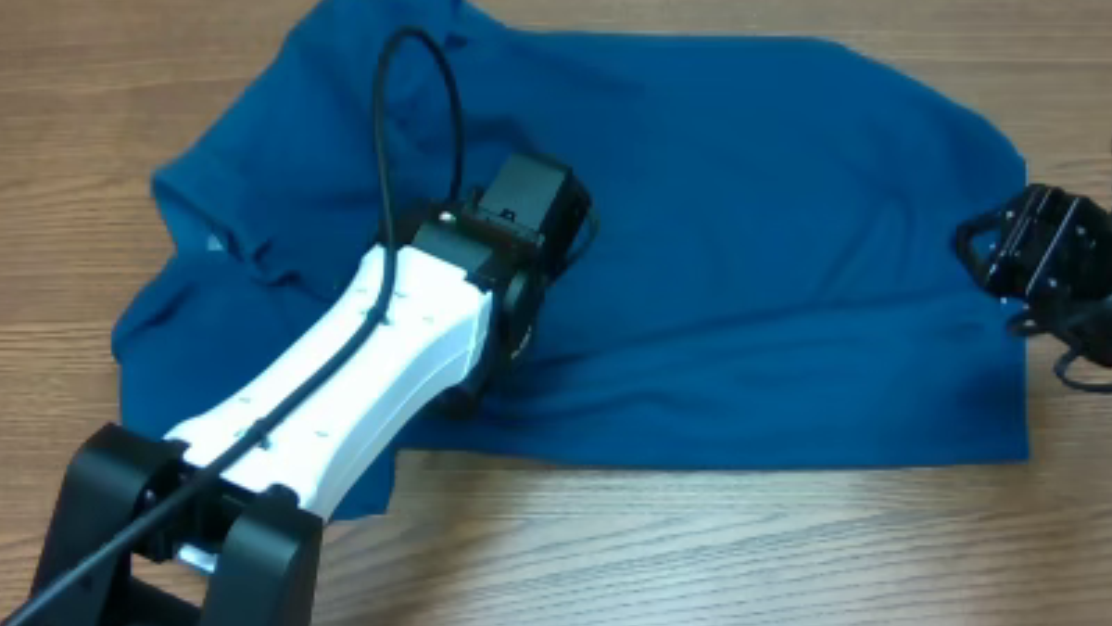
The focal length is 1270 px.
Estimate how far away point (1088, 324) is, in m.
0.690
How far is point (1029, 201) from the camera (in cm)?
70.3
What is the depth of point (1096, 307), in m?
0.678
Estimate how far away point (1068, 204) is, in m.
0.684
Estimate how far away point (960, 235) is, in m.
0.769
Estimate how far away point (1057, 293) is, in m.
0.692
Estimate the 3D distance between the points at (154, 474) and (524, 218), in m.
0.291
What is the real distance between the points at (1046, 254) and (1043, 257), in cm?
0.2
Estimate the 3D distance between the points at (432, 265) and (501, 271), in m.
0.033
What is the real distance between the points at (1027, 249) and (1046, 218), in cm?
2.0
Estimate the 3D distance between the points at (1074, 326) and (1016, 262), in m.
0.048
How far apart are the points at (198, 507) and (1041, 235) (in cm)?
47.3
